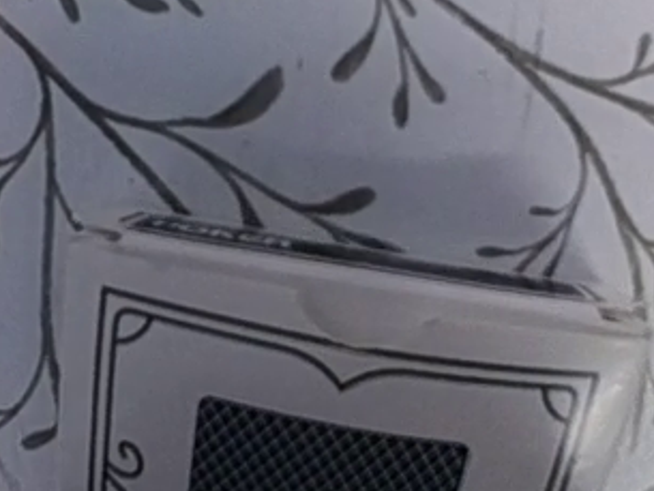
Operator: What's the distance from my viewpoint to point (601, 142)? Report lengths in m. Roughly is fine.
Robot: The depth is 0.09 m.
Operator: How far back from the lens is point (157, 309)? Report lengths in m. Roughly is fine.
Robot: Roughly 0.07 m.
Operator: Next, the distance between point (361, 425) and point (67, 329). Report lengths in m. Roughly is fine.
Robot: Looks like 0.03 m.
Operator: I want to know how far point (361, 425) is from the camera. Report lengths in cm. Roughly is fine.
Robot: Maybe 7 cm.
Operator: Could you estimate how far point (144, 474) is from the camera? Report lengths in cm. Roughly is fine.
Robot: About 8 cm.
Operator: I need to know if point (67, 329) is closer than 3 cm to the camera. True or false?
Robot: False.
